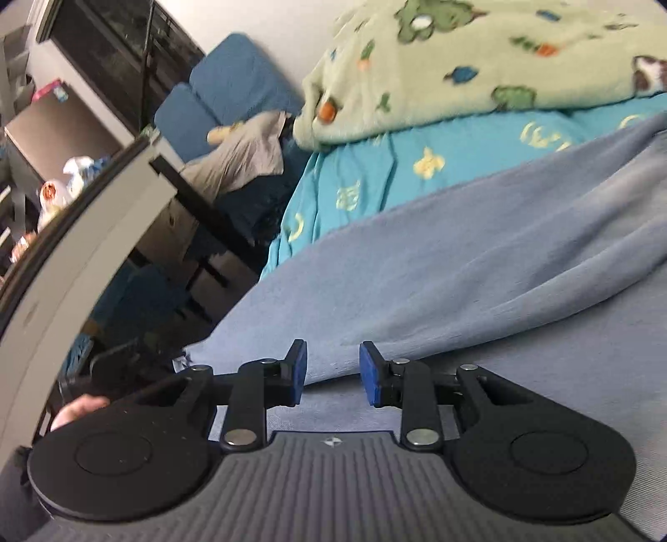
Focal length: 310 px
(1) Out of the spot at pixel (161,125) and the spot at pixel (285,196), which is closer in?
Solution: the spot at pixel (285,196)
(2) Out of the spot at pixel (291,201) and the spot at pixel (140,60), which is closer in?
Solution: the spot at pixel (291,201)
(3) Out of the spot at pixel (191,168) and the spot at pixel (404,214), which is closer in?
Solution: the spot at pixel (404,214)
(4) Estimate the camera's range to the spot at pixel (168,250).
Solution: approx. 1.162 metres
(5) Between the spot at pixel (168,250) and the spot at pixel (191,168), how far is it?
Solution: approx. 0.359 metres
